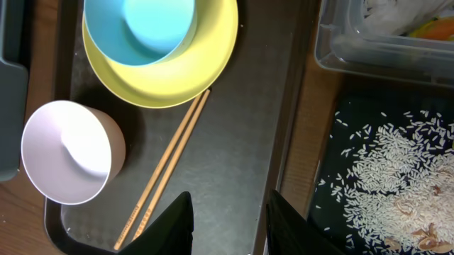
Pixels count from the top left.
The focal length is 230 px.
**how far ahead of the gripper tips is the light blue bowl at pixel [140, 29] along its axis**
Around 226 millimeters forward.

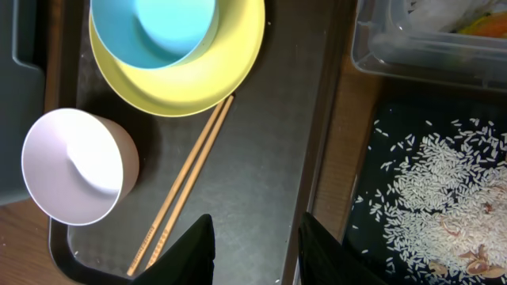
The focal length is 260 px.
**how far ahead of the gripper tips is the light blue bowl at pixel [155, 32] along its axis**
Around 224 millimeters forward.

